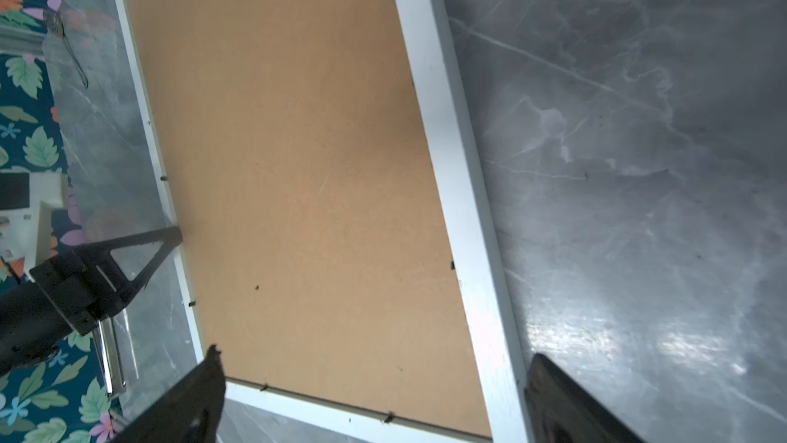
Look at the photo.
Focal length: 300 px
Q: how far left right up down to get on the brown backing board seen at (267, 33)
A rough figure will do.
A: 3in left; 3in up
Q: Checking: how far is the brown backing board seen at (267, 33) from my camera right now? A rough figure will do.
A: 9in
